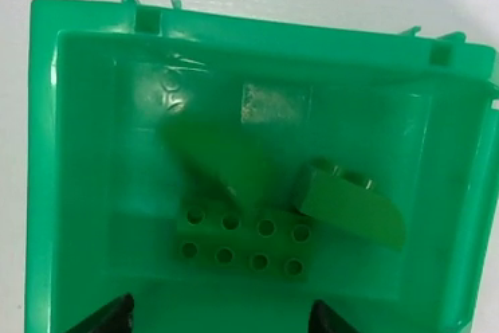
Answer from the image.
Robot, how far are your fingertips from the dark green lego near <338, 196>? I need it in cm.
Answer:
Something like 9.1 centimeters.
